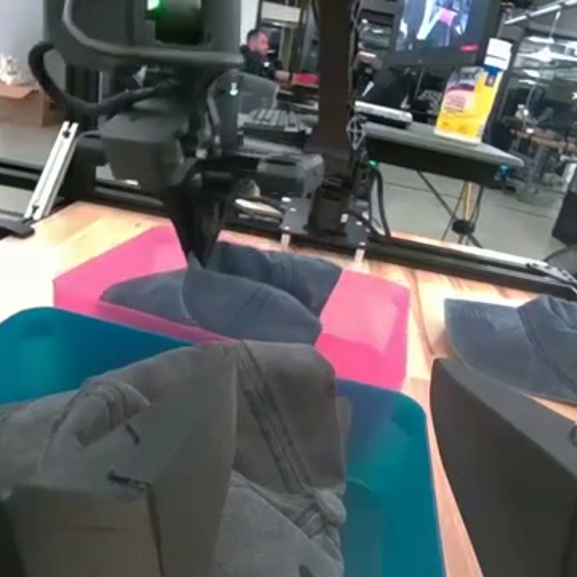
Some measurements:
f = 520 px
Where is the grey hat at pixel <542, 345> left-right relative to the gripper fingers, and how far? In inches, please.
Right 8.9 inches
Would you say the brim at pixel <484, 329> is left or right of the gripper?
Right
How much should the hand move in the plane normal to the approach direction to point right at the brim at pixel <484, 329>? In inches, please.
Right 7.0 inches, then down 6.2 inches
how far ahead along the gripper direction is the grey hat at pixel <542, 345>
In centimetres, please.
34.2 centimetres
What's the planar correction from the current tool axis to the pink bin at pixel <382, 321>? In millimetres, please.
Right 72 millimetres, then down 137 millimetres
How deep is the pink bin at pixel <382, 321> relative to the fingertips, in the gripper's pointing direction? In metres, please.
0.341 metres
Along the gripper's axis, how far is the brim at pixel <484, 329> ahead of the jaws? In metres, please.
0.365 metres
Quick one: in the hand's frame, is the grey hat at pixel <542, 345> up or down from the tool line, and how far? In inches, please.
Down 6.4 inches
